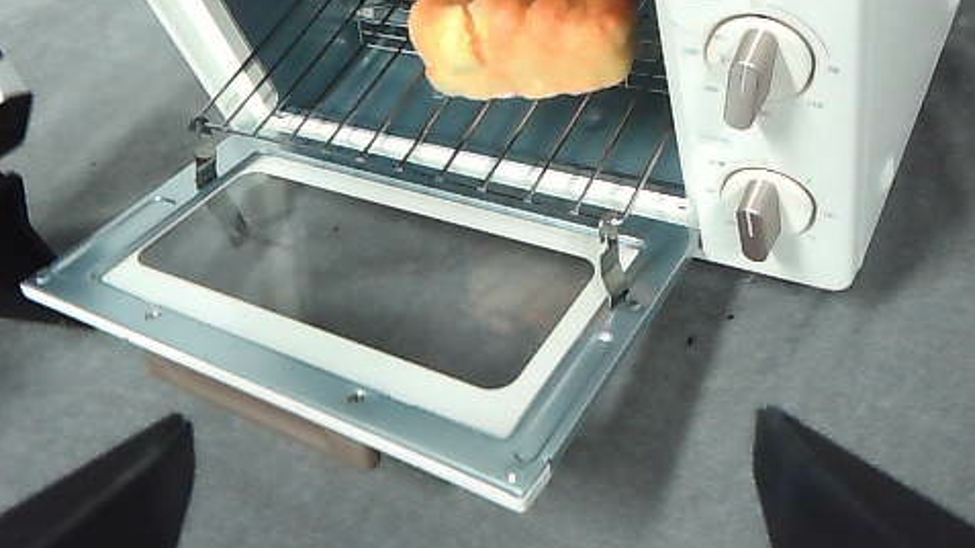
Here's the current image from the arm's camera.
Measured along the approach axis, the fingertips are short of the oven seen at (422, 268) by 35.2 centimeters.
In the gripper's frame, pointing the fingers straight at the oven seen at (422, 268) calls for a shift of 2.7 centimeters left and 13.4 centimeters down.
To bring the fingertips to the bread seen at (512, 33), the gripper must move 1.7 centimeters right, 0.1 centimeters up and 30.7 centimeters forward.
